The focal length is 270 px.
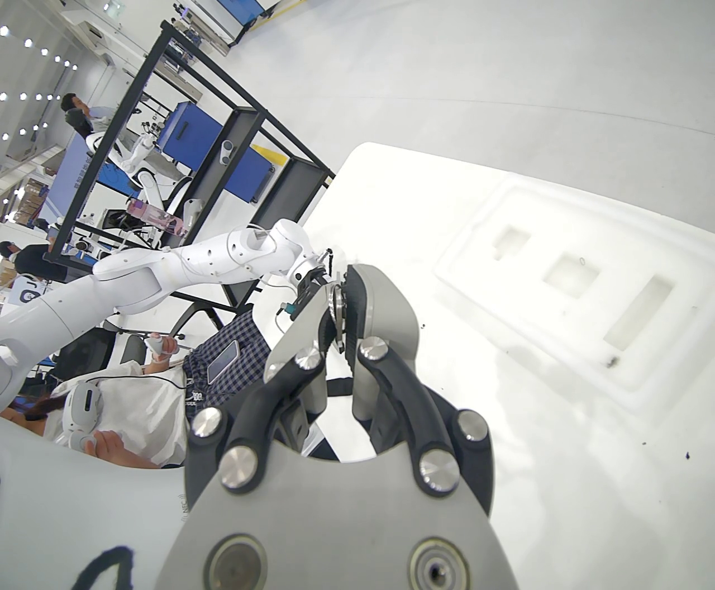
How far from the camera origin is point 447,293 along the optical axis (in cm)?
47.0

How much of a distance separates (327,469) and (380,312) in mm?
53

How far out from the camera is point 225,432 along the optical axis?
0.069 m

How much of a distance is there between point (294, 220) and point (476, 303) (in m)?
0.981

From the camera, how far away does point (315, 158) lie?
1.111 m

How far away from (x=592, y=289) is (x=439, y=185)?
0.331 m

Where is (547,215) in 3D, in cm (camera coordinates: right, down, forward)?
(29.6, -10.5, 38.2)

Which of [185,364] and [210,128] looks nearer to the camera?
[185,364]

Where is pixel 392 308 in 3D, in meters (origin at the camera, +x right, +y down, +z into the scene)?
(0.016, 0.009, 0.101)

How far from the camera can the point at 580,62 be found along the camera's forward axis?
1.080 m

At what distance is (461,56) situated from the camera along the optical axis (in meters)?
1.554

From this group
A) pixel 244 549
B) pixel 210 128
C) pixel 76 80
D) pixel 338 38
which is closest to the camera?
pixel 244 549

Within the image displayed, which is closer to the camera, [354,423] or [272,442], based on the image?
[272,442]

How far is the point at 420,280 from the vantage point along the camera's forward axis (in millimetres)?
508

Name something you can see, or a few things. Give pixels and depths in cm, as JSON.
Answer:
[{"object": "white foam tray", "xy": [558, 313], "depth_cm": 33.7}]

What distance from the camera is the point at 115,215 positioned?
3742 mm

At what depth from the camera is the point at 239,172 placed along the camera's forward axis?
2.131m

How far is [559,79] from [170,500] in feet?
6.281
